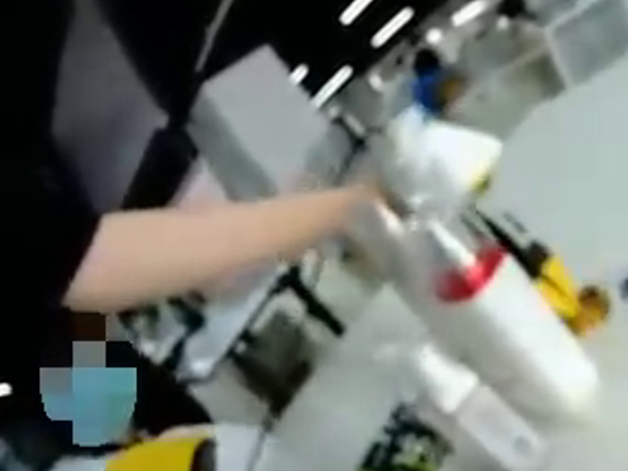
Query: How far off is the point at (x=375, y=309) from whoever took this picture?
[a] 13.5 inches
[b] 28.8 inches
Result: b
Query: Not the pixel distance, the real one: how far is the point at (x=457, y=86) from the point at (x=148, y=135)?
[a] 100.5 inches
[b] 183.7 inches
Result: a
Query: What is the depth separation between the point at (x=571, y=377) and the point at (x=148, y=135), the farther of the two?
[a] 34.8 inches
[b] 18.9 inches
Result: b
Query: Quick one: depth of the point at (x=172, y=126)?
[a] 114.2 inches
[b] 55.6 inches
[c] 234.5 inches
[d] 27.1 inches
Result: d
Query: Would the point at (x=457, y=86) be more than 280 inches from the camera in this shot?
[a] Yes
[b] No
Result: b
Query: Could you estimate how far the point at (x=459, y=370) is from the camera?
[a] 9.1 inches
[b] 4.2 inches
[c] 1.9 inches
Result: a
